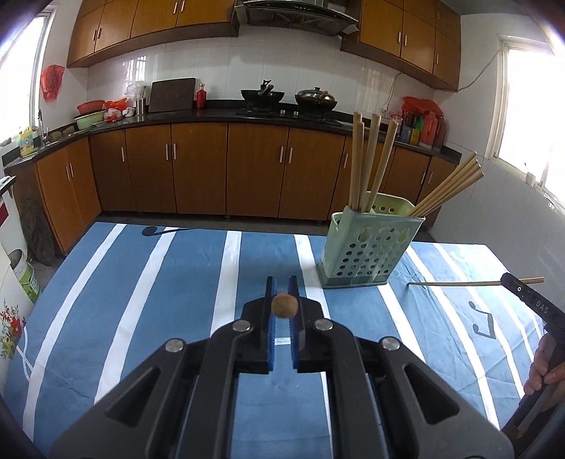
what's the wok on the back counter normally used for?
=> It's normally used for frying or stir-frying food.
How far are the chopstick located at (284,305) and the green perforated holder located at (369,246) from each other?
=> 243 mm
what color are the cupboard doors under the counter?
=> The cupboard doors are brown.
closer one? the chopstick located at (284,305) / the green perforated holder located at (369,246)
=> The chopstick
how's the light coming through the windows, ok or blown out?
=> Very bright, blown out
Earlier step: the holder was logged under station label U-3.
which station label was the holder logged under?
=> Station label U-3
